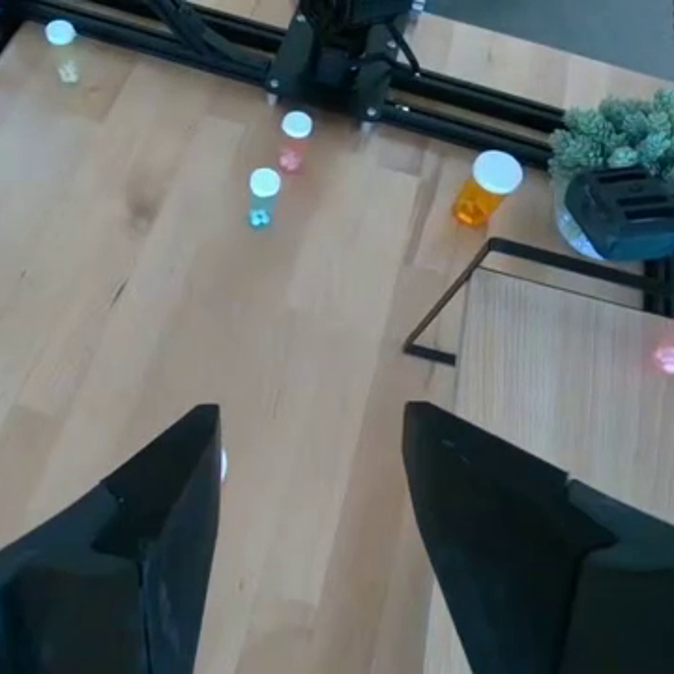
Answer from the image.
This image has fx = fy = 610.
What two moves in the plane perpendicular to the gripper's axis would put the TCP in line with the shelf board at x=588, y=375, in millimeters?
203 millimeters right; 104 millimeters down
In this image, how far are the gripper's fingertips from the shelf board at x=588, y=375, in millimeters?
345 millimeters
